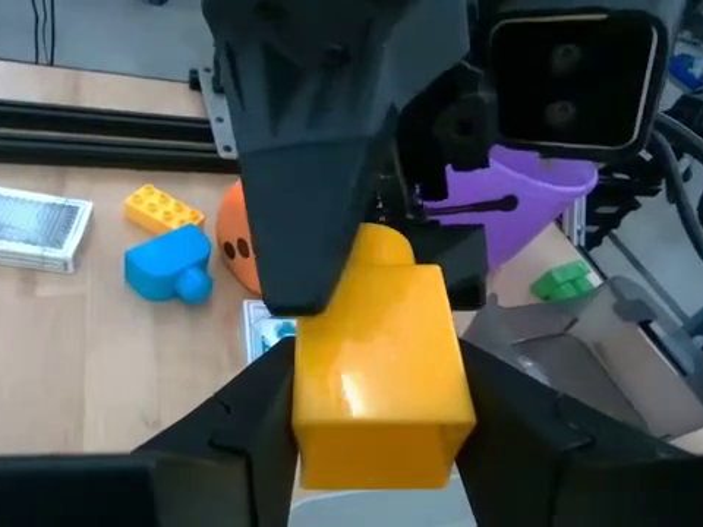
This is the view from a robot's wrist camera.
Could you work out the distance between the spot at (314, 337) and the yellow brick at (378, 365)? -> 0.013m
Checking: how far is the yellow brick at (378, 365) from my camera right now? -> 0.088m
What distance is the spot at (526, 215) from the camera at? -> 0.438m
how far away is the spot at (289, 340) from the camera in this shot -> 0.102m
